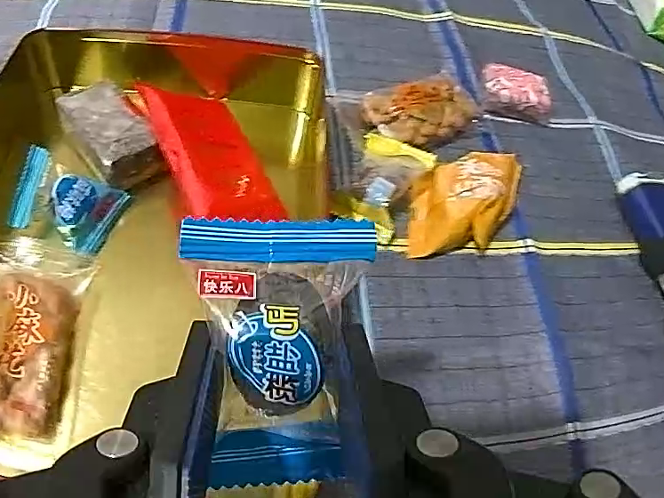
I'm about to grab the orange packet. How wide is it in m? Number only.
0.056
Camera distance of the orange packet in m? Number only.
0.272
